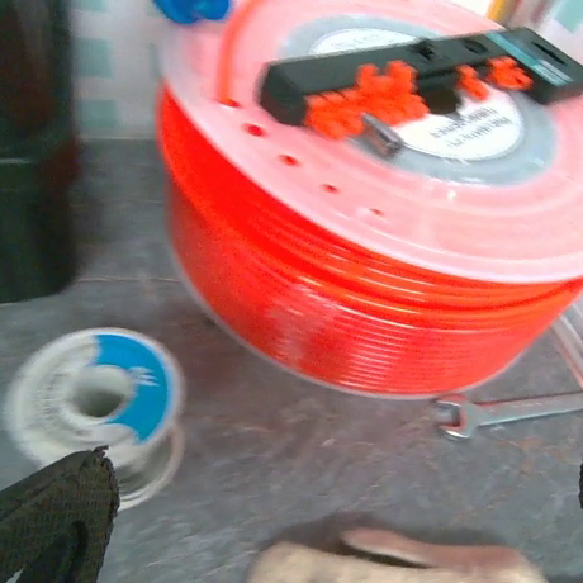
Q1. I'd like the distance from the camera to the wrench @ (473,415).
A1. 12.4 in

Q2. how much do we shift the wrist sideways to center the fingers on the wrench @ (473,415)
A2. 3.6 in to the right

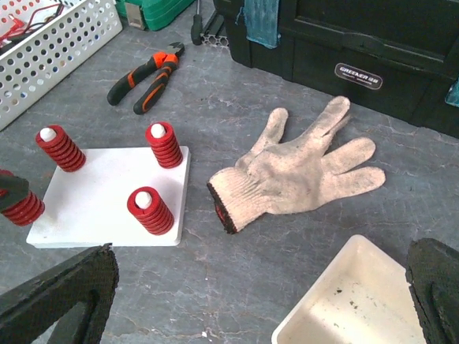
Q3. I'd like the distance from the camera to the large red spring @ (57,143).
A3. 13.2 in

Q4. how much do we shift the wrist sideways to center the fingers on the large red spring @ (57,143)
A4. 8.2 in to the left

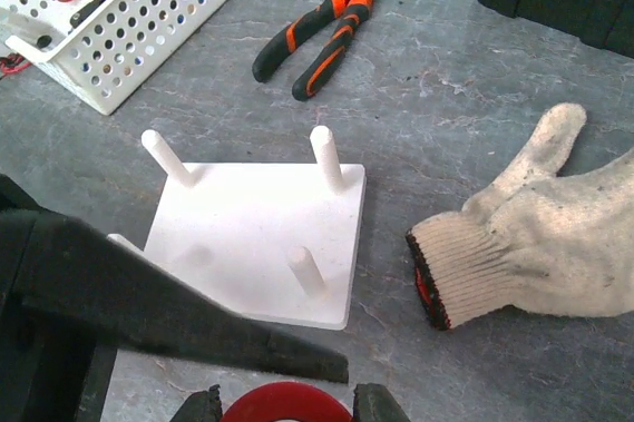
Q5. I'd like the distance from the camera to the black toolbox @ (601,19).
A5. 11.4 in

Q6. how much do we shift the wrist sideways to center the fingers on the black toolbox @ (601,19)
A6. 8.5 in to the right

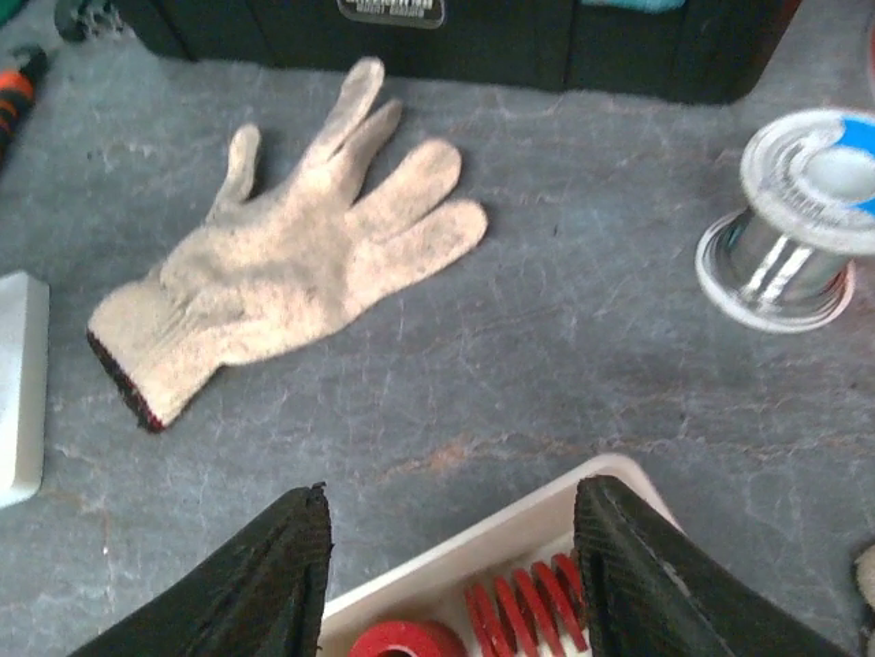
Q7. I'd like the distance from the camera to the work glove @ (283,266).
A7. 9.7 in

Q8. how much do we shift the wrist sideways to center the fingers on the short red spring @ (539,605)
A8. 1.2 in to the right

